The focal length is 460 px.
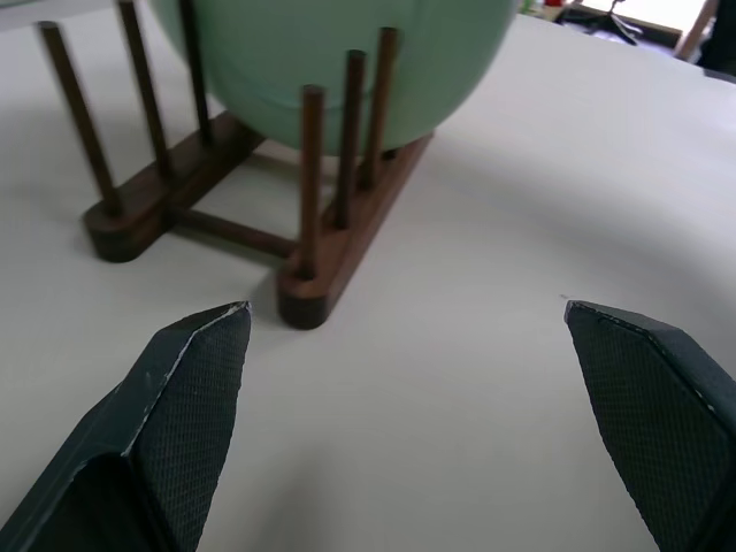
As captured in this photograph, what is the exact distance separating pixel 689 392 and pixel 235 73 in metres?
0.213

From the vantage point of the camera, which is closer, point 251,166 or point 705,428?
point 705,428

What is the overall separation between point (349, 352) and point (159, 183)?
115 millimetres

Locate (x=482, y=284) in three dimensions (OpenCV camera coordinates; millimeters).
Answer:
(52, 3, 206)

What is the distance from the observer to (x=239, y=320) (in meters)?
0.098

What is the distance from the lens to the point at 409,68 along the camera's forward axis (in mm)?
184

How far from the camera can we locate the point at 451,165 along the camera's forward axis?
276mm

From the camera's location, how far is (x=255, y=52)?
199 millimetres

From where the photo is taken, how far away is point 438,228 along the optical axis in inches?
9.12

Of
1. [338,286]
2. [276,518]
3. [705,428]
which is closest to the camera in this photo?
[705,428]

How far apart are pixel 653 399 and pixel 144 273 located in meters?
0.180

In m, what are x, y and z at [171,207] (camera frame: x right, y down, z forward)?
(-0.086, -0.031, 0.199)

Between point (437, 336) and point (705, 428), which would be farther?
point (437, 336)

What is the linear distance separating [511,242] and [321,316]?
112 mm

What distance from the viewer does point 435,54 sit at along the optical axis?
0.588ft

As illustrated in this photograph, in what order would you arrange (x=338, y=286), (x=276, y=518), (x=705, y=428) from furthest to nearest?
(x=338, y=286)
(x=276, y=518)
(x=705, y=428)

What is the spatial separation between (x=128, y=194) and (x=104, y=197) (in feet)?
0.052

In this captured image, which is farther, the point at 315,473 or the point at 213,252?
the point at 213,252

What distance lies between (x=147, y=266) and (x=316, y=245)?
0.077 meters

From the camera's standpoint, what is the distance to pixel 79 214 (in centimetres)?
20.5

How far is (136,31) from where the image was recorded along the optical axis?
16.7 centimetres

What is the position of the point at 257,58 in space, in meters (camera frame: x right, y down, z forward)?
(-0.049, -0.098, 0.200)

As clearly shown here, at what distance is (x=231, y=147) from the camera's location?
0.775 ft
